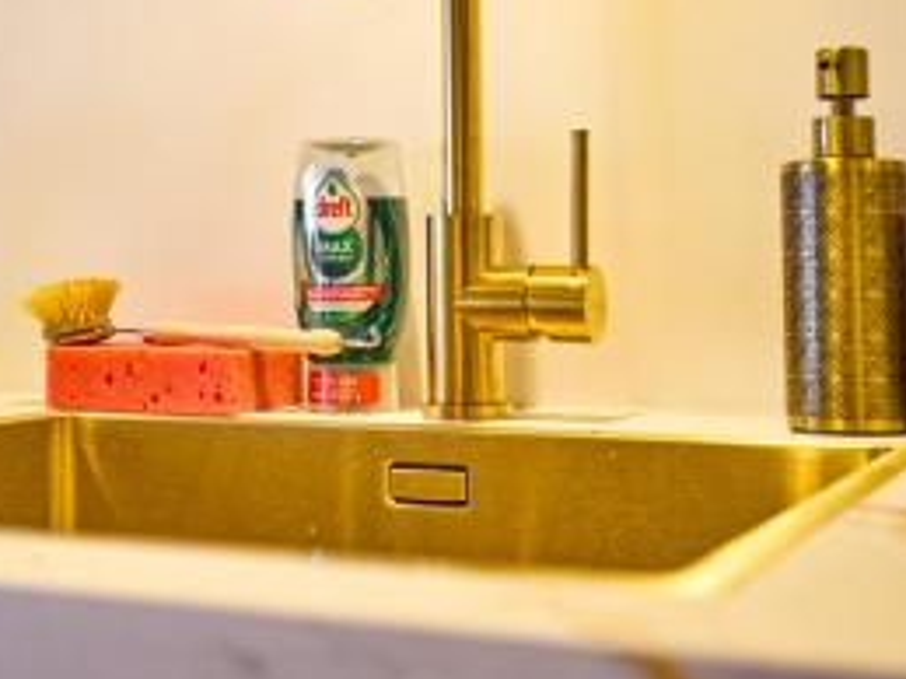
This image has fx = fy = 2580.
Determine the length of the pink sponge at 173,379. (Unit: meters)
~0.13 m.
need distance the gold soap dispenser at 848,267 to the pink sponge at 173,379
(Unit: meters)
~0.35 m.
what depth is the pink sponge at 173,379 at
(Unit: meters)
~1.34 m.
